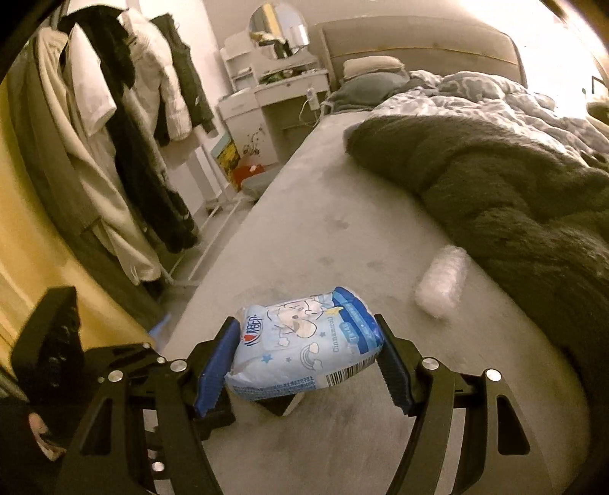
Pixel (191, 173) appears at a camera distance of 126.0 centimetres.
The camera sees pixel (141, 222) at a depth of 61.4 centimetres.
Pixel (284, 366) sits 8.6 centimetres from the camera.
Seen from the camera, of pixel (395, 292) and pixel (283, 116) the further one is pixel (283, 116).
